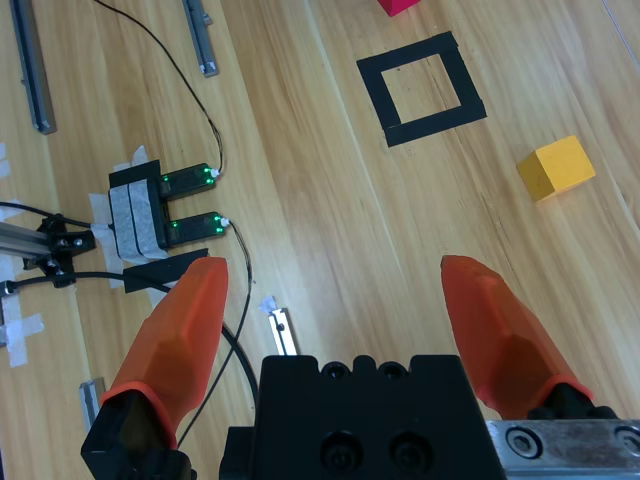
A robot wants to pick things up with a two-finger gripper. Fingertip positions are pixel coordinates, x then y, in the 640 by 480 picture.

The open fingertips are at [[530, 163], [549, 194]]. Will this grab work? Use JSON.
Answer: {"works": false, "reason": "too_narrow"}

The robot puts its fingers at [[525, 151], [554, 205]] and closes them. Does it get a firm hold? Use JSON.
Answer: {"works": true}

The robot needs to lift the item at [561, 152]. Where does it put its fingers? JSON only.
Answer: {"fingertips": [[505, 192], [583, 145]]}

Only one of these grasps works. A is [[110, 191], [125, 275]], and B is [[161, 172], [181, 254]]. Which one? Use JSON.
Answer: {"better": "B", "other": "slips"}

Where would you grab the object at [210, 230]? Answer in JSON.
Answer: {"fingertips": [[164, 171], [181, 254]]}

